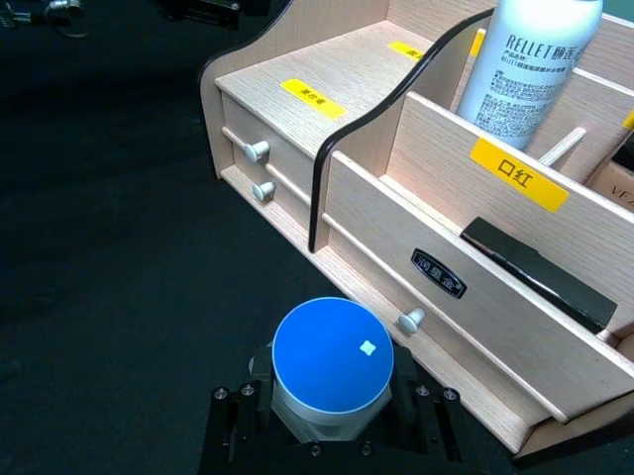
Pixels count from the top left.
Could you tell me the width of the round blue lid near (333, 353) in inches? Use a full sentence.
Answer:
The round blue lid near (333, 353) is roughly 2.1 in across.
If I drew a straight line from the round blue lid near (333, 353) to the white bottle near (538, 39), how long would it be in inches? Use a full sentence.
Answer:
The Euclidean distance from the round blue lid near (333, 353) to the white bottle near (538, 39) measures 6.4 in.
